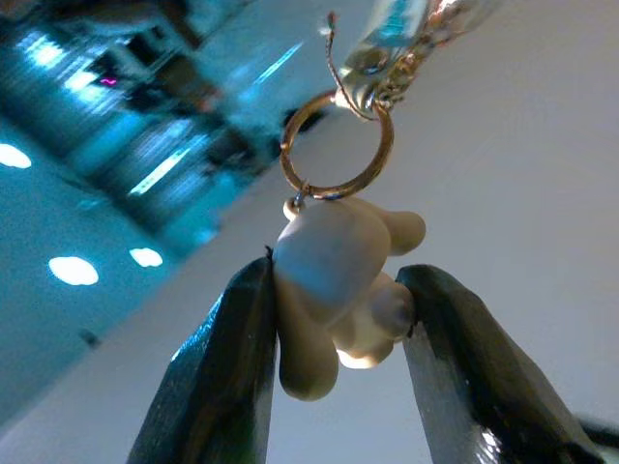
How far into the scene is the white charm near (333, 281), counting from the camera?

87 mm

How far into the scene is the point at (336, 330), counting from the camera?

90 mm

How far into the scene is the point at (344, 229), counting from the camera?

93 mm

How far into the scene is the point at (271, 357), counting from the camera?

80 mm

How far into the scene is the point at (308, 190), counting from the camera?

104 mm

